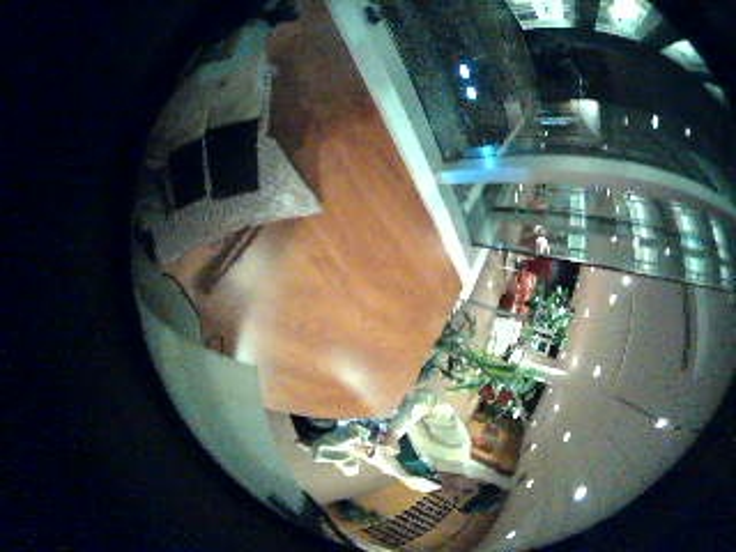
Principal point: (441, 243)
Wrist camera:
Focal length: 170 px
The camera is separated from the point at (x=357, y=378) by 0.335 m.
The camera is separated from the point at (x=380, y=132) by 0.313 m.
The camera is separated from the point at (x=389, y=295) by 0.405 m.
